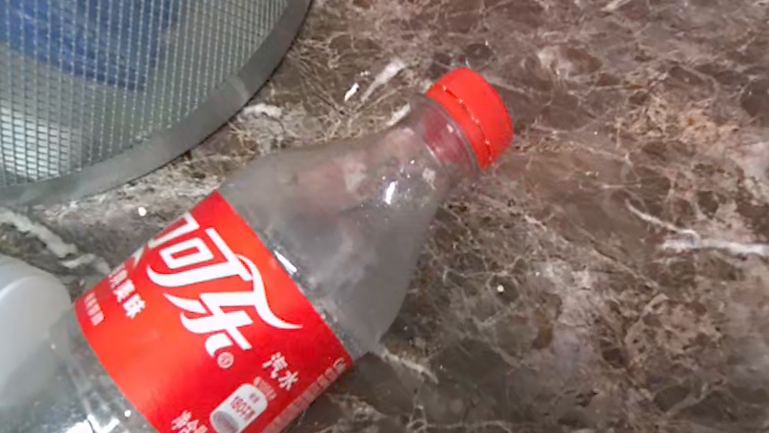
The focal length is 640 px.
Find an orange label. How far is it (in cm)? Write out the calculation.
Position in the image: (208, 334)
Opposite edges: (138, 251), (283, 428)
Apparent size = √((283 − 138)² + (428 − 251)²) = 229 px
Physical size ≈ 5.7 cm
Depth = focal length × physical size / apparent size = 640 × 5.7 / 229 = 15.9 cm
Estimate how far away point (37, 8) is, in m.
0.181
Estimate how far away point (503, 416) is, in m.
0.204
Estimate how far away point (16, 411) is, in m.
0.154
